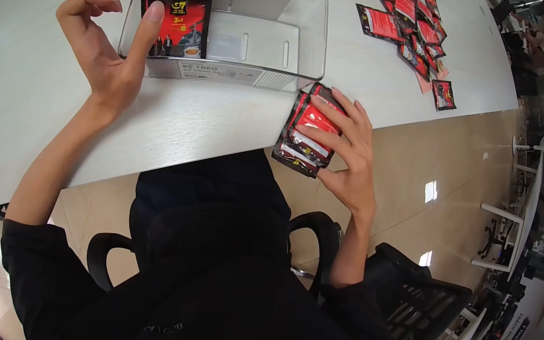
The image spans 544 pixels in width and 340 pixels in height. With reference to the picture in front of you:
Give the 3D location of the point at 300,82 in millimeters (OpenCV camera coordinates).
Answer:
(39, -113, 282)

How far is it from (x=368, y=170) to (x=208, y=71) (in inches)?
8.99

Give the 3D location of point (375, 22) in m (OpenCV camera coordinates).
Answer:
(0.186, -0.252, 0.305)

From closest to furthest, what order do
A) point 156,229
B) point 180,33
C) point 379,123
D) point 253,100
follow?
point 180,33
point 253,100
point 379,123
point 156,229

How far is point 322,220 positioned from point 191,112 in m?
0.414

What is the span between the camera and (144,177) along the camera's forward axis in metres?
0.462

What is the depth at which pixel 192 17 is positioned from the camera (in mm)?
186

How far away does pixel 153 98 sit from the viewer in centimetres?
22.7

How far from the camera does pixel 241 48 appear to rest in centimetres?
25.2

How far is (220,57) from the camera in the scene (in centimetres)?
24.6

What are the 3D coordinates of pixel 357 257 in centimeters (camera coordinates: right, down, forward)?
(14.9, 15.1, 35.2)

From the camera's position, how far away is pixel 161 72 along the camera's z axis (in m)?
0.219

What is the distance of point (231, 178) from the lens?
1.489 ft

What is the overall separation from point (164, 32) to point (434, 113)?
1.612 feet

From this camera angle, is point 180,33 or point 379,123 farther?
point 379,123

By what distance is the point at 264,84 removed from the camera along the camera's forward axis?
263mm

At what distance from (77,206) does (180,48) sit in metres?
1.027

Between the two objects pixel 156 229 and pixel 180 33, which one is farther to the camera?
pixel 156 229

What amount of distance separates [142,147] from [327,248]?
17.96 inches

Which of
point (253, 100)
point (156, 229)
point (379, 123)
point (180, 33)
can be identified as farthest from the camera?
point (156, 229)

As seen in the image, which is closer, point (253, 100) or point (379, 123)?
point (253, 100)

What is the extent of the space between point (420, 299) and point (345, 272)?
0.722 meters

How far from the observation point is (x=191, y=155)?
25.0 centimetres
